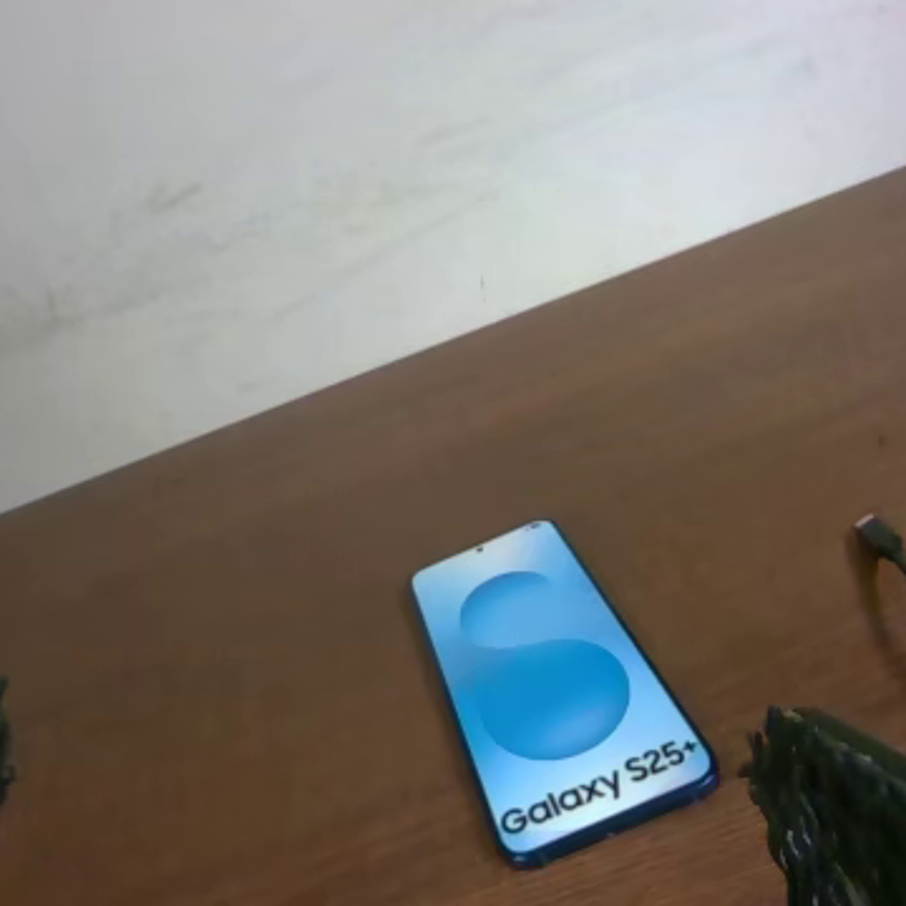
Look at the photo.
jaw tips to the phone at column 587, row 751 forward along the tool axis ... 13.5 centimetres
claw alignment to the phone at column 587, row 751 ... right 6.5 centimetres and down 14.1 centimetres
